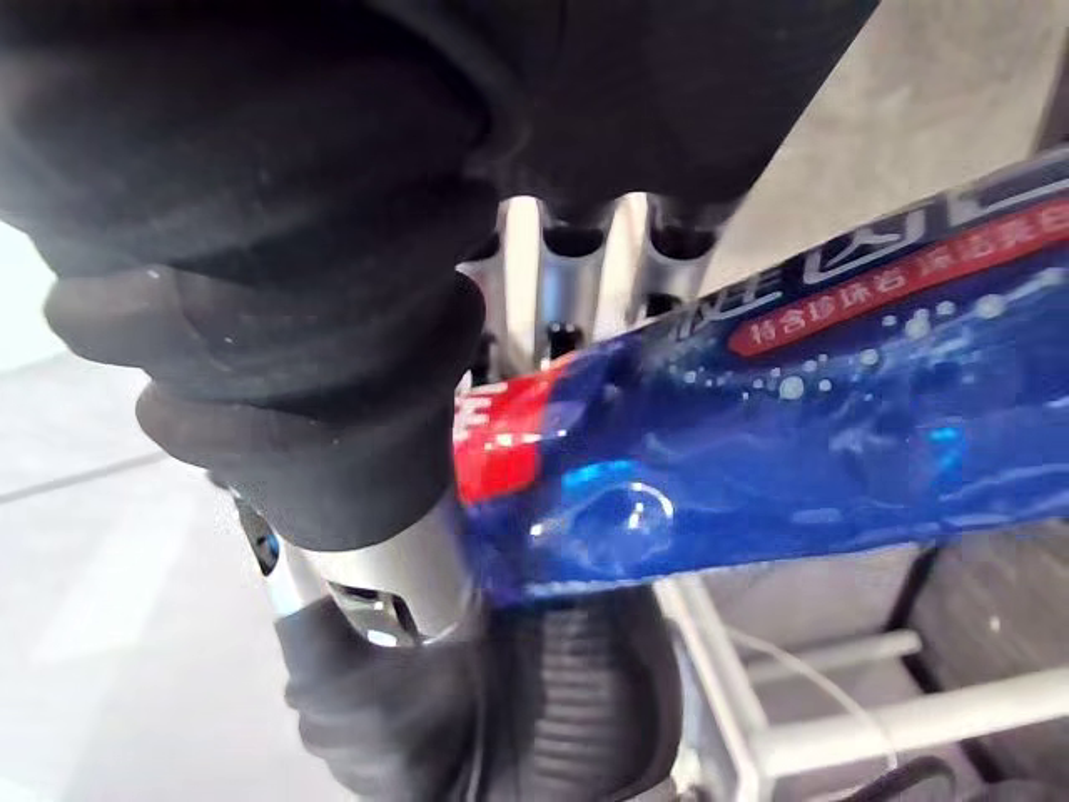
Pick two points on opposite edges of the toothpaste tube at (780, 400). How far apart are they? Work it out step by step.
Real size ≈ 5.7 cm
Edges: (754, 277), (814, 554)
Size in the image = sqrt((814 - 754)^2 + (554 - 277)^2) = 283 px
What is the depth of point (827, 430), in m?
0.084
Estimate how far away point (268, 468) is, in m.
0.064
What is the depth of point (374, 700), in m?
0.116
